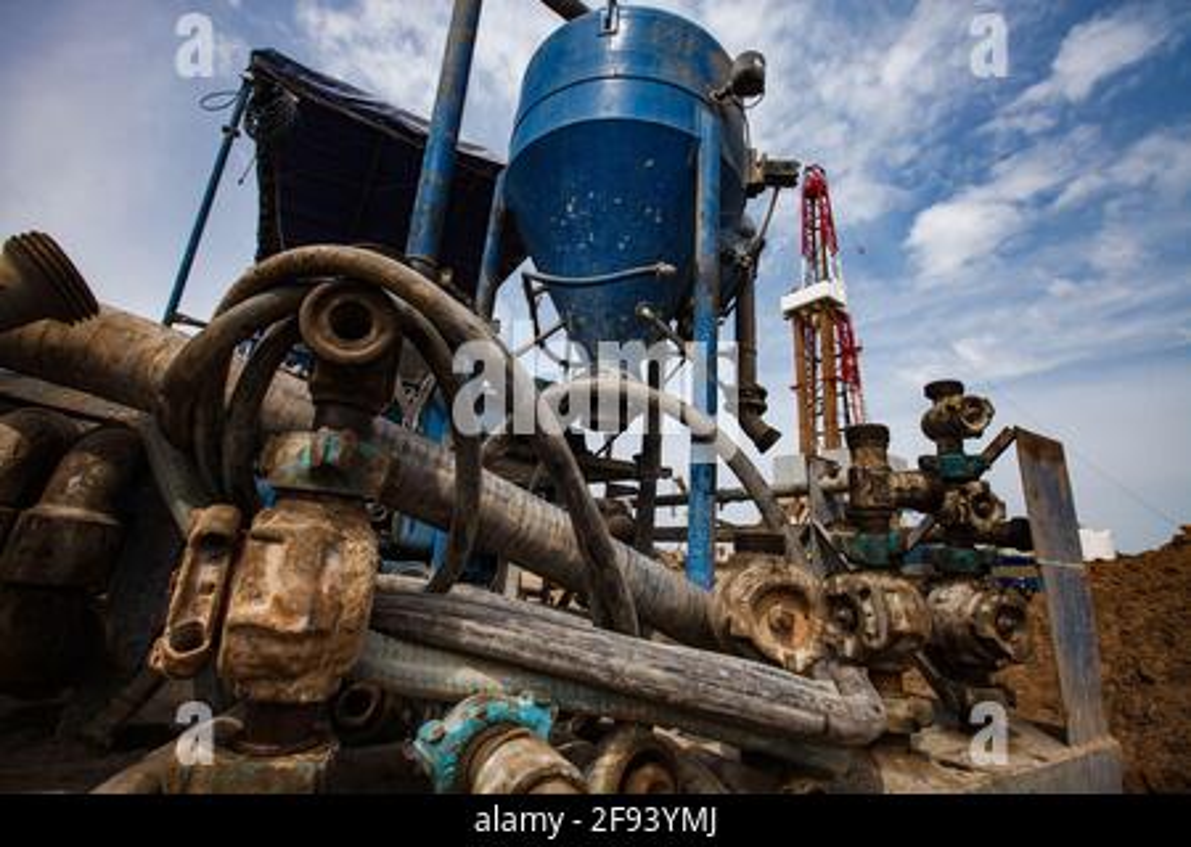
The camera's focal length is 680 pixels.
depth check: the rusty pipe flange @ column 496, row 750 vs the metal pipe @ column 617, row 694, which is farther metal pipe
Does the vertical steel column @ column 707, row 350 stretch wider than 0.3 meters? Nope.
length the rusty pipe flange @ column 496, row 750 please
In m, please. 0.32
